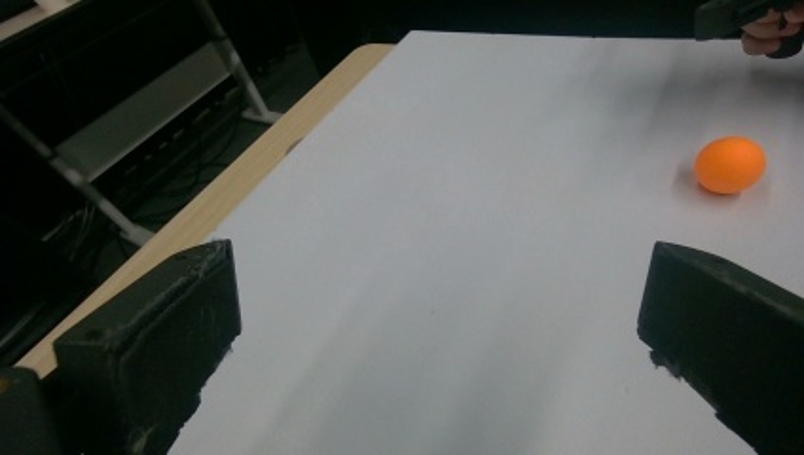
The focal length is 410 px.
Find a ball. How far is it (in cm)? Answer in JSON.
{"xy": [730, 165], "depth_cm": 27.7}
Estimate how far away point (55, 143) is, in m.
1.51
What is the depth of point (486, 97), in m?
0.45
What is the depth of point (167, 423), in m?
0.06
